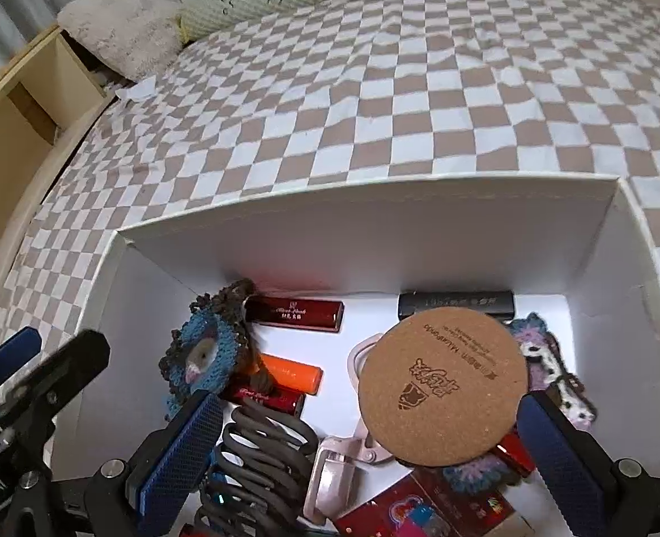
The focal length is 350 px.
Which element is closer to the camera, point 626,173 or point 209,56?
point 626,173

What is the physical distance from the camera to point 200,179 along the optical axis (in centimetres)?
40.1

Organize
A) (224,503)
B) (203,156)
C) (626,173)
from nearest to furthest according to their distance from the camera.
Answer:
(224,503)
(626,173)
(203,156)

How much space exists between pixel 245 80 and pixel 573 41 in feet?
1.721

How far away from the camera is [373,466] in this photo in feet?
0.615

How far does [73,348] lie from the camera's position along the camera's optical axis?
4.27 inches

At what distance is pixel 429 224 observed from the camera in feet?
0.557

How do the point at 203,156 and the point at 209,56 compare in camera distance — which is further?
the point at 209,56

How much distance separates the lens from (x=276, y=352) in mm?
255

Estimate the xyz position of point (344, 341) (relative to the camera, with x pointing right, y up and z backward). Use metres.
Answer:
(0.010, -0.051, -0.241)

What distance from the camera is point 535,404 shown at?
0.087 m

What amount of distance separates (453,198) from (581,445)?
0.116 meters

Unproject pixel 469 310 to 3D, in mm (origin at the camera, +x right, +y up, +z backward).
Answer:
(84, -25, -198)

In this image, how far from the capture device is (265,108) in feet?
1.427

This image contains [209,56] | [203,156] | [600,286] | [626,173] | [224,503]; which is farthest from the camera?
[209,56]

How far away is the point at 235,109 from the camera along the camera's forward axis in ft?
1.527

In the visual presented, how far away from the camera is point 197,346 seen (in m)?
0.238

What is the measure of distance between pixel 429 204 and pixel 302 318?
134 millimetres

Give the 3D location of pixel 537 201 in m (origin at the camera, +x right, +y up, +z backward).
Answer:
(0.094, 0.033, -0.138)

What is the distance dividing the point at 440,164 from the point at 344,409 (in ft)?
0.714

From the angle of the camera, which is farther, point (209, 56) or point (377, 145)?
point (209, 56)

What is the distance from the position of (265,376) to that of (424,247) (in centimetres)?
13.5

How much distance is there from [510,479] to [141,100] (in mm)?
843
